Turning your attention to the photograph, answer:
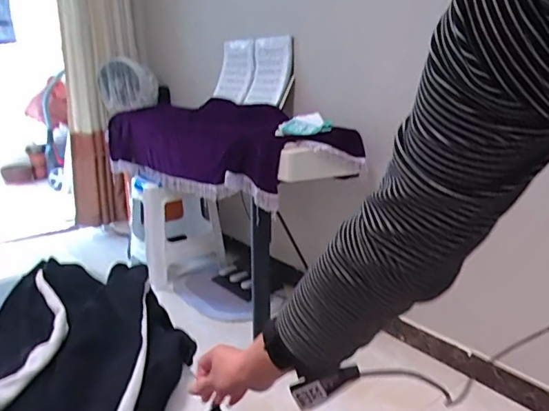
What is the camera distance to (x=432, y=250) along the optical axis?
0.332 m

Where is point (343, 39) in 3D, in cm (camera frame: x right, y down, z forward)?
(28.1, -67.9, 193.0)

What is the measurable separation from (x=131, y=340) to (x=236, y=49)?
1.693m

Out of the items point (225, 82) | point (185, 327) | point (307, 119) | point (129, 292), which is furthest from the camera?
point (225, 82)

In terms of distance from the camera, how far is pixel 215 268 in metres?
2.190

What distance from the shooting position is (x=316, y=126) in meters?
1.539

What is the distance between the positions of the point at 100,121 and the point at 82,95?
1.184 feet

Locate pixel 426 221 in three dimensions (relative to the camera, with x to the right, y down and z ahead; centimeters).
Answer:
(10.4, 1.1, 32.4)

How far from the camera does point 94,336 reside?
2.330 feet

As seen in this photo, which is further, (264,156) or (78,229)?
(78,229)

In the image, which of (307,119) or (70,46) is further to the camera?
(70,46)

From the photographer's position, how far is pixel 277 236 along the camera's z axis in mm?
1997

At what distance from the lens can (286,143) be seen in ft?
4.584

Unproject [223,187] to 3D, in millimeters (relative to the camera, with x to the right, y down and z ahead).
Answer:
(-175, -62, 1604)

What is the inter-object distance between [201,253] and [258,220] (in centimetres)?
79.4

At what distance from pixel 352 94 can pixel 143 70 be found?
1.232 m

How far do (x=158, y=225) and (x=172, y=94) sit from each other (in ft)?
3.168

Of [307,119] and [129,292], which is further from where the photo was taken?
[307,119]

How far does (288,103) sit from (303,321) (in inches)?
62.14

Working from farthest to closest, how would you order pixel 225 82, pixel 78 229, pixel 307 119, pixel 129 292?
1. pixel 78 229
2. pixel 225 82
3. pixel 307 119
4. pixel 129 292

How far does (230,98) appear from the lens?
210.6cm

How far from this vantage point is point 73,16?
7.762 ft

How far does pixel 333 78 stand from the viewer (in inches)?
76.34
